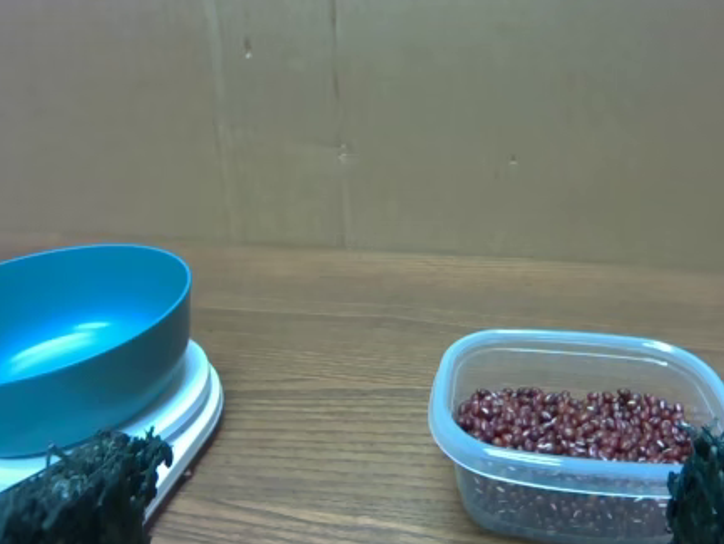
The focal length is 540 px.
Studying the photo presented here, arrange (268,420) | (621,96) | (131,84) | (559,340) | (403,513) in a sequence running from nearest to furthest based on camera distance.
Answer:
(403,513) < (559,340) < (268,420) < (621,96) < (131,84)

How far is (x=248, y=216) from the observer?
68.2cm

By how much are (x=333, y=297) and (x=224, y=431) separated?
19.8 cm

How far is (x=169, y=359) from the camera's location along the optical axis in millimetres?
347

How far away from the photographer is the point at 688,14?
0.473 m

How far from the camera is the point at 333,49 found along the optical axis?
22.60 inches

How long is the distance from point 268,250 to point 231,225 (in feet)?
0.204

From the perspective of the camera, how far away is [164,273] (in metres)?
0.400

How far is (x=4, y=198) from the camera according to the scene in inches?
29.87

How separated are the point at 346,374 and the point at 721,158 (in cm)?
43.6

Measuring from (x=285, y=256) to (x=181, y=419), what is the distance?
1.055ft

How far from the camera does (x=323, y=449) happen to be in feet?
1.183

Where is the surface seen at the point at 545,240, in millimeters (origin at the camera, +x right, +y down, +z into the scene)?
(210, -36, 600)

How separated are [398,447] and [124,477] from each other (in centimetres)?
28.6

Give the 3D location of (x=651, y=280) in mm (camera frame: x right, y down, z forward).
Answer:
(307, 9, 546)

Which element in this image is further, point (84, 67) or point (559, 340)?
point (84, 67)

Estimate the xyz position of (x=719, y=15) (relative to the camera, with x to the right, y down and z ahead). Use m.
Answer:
(0.334, -0.240, 0.467)

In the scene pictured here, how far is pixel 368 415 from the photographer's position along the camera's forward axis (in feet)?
1.272

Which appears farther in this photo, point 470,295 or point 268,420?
point 470,295

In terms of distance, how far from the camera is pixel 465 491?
281 mm

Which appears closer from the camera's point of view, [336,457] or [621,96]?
[336,457]

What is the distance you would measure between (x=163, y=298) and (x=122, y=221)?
0.374 m

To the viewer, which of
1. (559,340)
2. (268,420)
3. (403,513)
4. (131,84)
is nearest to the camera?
(403,513)
